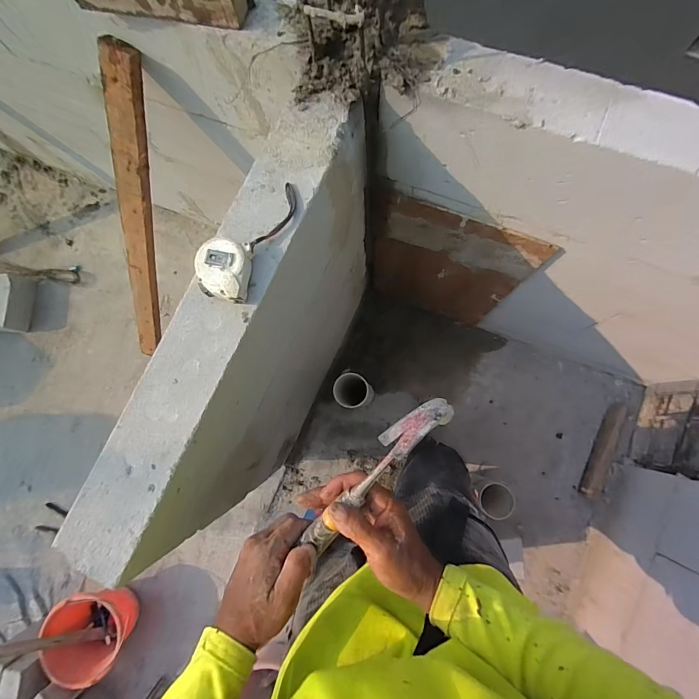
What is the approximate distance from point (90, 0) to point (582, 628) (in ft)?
5.710

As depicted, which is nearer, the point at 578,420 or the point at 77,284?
the point at 578,420

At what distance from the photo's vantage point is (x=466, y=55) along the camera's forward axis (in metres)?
0.484

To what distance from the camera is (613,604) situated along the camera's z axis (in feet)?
3.075

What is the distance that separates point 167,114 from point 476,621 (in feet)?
3.907

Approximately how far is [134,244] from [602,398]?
4.985 feet

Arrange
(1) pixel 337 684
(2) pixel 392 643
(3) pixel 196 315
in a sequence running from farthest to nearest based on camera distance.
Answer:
(3) pixel 196 315 > (2) pixel 392 643 > (1) pixel 337 684

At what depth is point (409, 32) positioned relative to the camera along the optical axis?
49.0 centimetres

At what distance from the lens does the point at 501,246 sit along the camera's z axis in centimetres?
72.9

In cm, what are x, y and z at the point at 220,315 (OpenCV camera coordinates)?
(-16.5, -4.4, 44.9)

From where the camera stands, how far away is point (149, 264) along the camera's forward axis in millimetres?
967

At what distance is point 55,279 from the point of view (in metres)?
1.457

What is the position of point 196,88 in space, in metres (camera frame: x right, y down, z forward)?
(-0.282, -0.479, 0.645)

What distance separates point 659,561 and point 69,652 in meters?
1.756

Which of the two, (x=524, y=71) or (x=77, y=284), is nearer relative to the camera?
(x=524, y=71)

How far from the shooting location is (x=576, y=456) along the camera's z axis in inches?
46.98

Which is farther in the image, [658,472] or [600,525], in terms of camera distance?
[600,525]

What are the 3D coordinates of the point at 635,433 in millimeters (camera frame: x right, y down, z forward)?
(945, 277, 1163)

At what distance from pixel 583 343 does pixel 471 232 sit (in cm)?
78.5

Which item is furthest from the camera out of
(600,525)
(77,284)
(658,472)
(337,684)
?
(77,284)

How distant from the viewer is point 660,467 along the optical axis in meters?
1.025

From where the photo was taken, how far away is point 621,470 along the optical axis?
1.128 meters

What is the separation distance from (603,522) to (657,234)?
992mm
